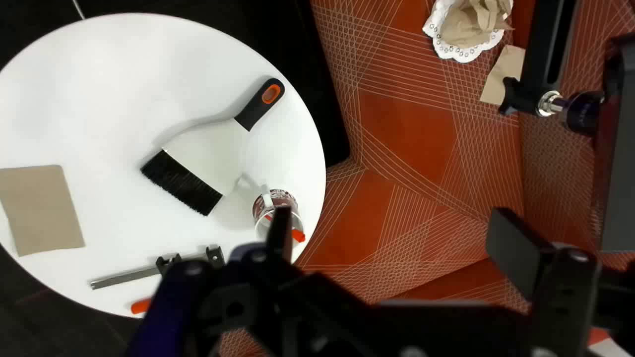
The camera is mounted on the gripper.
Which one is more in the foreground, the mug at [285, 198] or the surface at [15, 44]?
the mug at [285, 198]

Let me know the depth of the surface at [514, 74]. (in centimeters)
about 104.2 cm

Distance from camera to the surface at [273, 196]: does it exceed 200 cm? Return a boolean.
false

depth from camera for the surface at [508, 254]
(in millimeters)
about 143 mm

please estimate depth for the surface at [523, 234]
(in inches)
about 5.2 in

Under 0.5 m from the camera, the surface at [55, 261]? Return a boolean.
false

